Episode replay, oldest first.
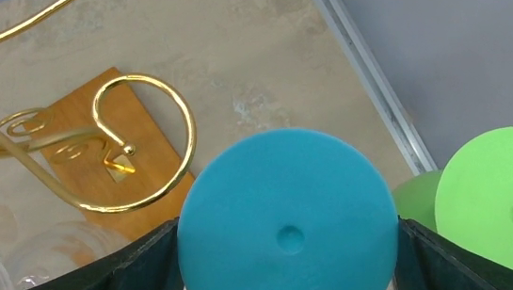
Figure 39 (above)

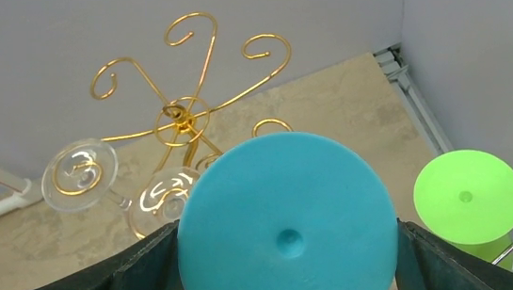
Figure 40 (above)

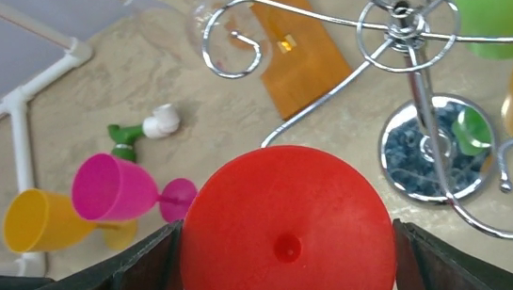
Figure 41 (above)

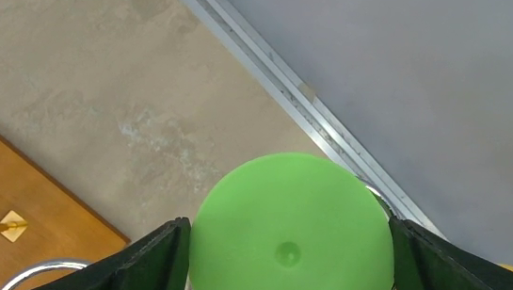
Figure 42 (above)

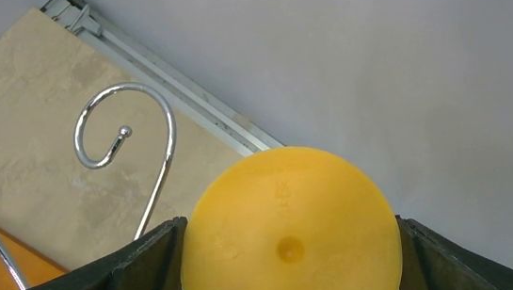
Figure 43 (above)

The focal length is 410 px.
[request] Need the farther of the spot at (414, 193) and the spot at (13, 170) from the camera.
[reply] The spot at (13, 170)
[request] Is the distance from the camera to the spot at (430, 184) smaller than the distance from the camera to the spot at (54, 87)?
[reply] Yes
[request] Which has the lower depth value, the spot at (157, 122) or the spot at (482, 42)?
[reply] The spot at (482, 42)
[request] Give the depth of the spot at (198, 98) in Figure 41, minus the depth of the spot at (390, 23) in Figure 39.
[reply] 0.201 meters
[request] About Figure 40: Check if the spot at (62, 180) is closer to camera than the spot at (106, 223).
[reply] Yes
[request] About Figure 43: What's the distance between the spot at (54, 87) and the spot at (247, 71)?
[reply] 0.313 meters
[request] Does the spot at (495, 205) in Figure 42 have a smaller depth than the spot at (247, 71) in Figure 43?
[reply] Yes
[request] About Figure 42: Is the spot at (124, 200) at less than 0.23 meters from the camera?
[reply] No
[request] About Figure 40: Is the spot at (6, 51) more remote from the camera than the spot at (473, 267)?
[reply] Yes
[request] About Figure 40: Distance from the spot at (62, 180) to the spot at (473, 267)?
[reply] 0.365 meters
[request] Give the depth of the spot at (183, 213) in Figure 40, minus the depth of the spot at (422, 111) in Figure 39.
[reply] -0.384 meters
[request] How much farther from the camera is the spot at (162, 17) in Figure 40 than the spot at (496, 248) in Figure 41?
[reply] 0.179 meters
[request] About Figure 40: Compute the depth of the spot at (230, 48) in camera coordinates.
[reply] 0.705 meters
